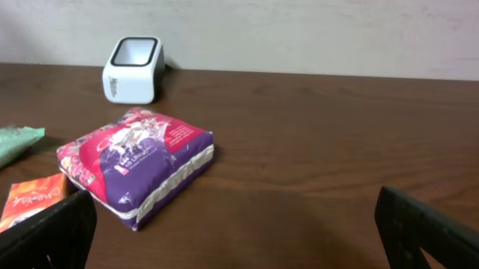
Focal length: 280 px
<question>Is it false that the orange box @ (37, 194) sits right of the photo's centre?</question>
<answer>yes</answer>
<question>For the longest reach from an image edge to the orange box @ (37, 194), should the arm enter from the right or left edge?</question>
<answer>right</answer>
